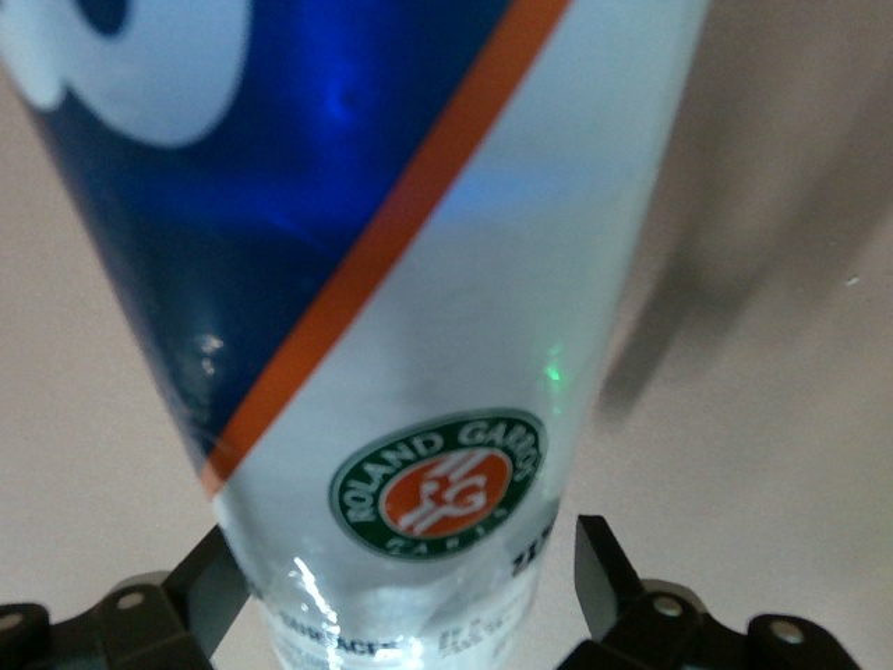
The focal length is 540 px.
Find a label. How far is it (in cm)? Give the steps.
Location: (433, 487)
Edge pixels: (339, 521), (541, 454)
Apparent size = sqrt((541 - 339)^2 + (521 - 454)^2) = 213 px
Real size: about 2.7 cm
Depth = focal length * real size / apparent size = 540 * 2.7 / 213 = 6.8 cm
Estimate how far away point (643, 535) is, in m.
0.200
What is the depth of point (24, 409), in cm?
17.4
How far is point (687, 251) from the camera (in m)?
0.122
